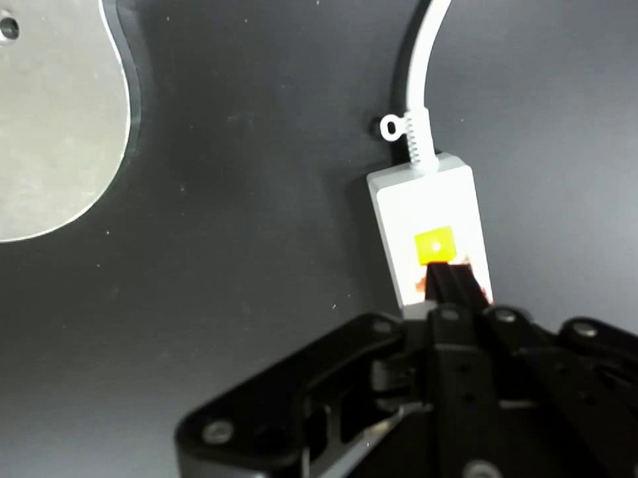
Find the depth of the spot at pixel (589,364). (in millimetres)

107 millimetres.

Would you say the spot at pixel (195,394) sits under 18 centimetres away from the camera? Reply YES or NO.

NO.

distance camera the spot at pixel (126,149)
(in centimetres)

25.8 centimetres.

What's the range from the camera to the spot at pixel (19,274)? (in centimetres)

28.0 centimetres.

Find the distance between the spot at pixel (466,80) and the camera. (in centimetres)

25.6 centimetres.

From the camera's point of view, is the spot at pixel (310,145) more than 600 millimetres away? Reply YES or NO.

NO.

